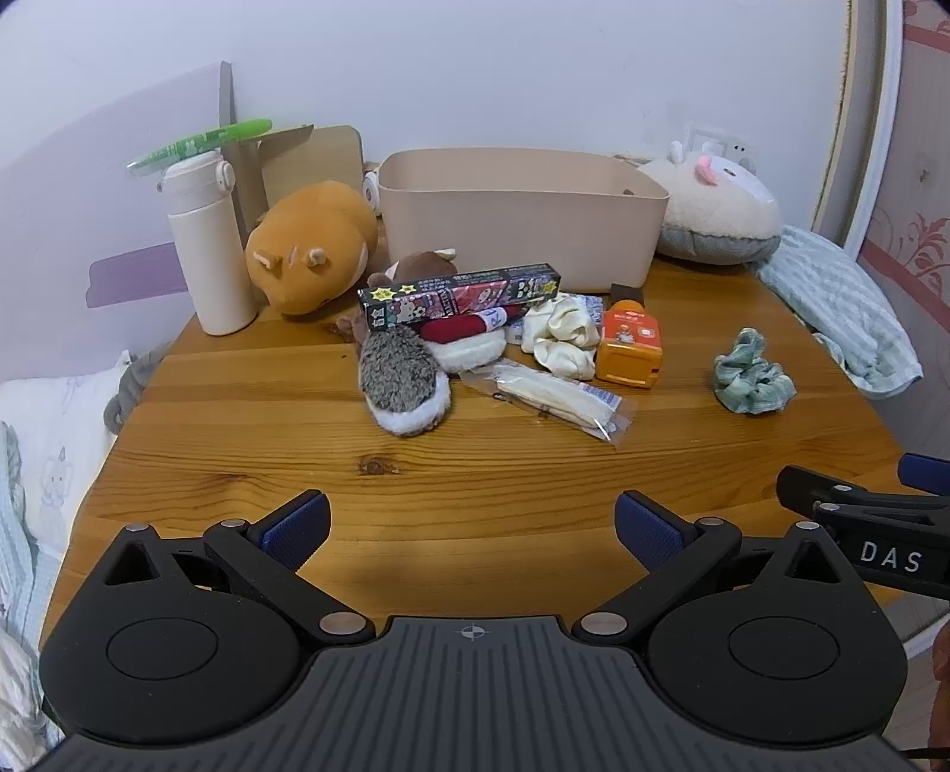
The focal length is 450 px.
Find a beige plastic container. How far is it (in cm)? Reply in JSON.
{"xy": [582, 212], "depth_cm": 37.1}
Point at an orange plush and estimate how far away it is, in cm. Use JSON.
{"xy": [308, 250], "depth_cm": 35.4}
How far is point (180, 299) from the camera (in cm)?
64.8
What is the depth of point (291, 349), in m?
0.37
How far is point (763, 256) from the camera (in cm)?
51.1
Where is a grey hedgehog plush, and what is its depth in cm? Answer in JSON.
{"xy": [404, 384], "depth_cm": 28.7}
